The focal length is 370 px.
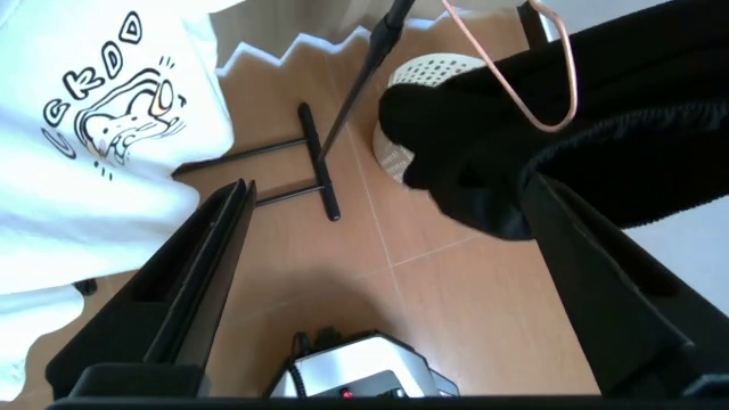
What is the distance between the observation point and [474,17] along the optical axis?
1477 millimetres

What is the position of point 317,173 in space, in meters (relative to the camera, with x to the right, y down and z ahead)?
(-0.147, -0.106, 1.251)

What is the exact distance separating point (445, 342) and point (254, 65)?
1156 millimetres

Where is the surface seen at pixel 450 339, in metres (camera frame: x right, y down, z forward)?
(0.311, 0.469, 1.297)

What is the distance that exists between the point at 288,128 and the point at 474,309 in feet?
2.988

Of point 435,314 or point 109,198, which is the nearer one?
point 109,198

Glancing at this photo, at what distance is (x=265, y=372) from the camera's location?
3.772 feet

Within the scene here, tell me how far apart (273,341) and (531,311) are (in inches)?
36.68

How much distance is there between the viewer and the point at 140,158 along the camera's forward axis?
21.81 inches

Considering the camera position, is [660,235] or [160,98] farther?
[660,235]

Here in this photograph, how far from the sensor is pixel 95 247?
15.63 inches

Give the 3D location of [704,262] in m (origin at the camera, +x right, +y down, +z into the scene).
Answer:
(1.057, 0.177, 1.139)

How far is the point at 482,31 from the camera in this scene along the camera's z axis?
1.492m

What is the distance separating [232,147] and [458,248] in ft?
2.804

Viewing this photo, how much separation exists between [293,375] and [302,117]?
0.792 meters

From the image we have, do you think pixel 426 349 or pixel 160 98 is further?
pixel 426 349

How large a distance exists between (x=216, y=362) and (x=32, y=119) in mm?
1013

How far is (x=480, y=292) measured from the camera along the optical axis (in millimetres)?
1348

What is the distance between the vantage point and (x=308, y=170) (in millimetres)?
1264

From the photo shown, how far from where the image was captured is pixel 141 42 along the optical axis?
1.270ft

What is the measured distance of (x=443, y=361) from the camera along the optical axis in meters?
1.280
